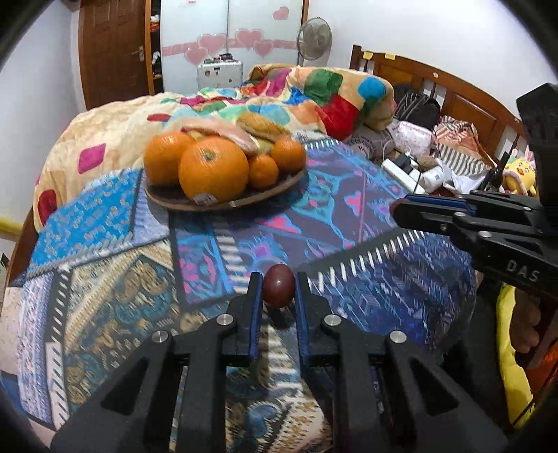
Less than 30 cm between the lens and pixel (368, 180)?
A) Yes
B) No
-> A)
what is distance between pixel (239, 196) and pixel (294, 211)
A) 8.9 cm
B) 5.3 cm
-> B)
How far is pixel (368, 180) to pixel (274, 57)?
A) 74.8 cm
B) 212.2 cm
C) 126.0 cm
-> B)
